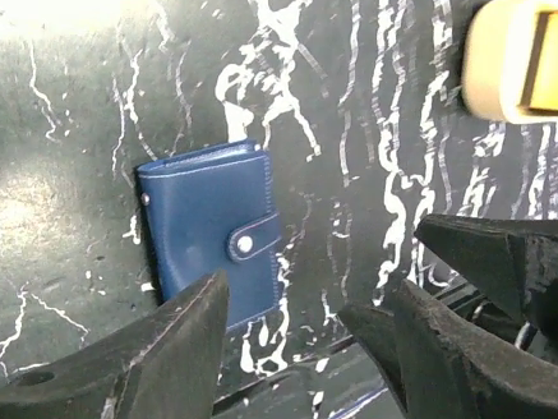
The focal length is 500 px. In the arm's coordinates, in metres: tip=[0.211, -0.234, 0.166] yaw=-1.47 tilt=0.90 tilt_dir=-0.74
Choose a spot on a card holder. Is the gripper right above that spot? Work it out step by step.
Card holder: pixel (212, 215)
Going straight down, the gripper lands at: (112, 192)
Error right in the image ≈ 0.046 m
Error up in the image ≈ -0.019 m
Image right, in the arm's axes = (cos(yaw), sin(yaw)) = (cos(-1.47), sin(-1.47)) = (0.101, -0.995)
Image up, in the arm's axes = (-sin(yaw), cos(yaw)) = (0.995, 0.101)
Move = error right × image right + error up × image up = 0.046 × (0.101, -0.995) + (-0.019) × (0.995, 0.101) = (-0.014, -0.048) m
New position = tip + move = (0.211, -0.234) + (-0.014, -0.048) = (0.197, -0.282) m
Distance to move = √((-0.014)² + (-0.048)²) = 0.050 m
Lined up (within 0.02 m)? 0.050 ≥ 0.02, so no
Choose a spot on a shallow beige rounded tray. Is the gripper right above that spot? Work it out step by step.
Shallow beige rounded tray: pixel (501, 30)
Going straight down, the gripper lands at: (112, 192)
Error right in the image ≈ 0.299 m
Error up in the image ≈ 0.085 m
Image right, in the arm's axes = (cos(yaw), sin(yaw)) = (cos(-1.47), sin(-1.47)) = (0.101, -0.995)
Image up, in the arm's axes = (-sin(yaw), cos(yaw)) = (0.995, 0.101)
Move = error right × image right + error up × image up = 0.299 × (0.101, -0.995) + 0.085 × (0.995, 0.101) = (0.115, -0.289) m
New position = tip + move = (0.211, -0.234) + (0.115, -0.289) = (0.326, -0.523) m
Distance to move = √(0.115² + (-0.289)²) = 0.311 m
Lined up (within 0.02 m)? 0.311 ≥ 0.02, so no
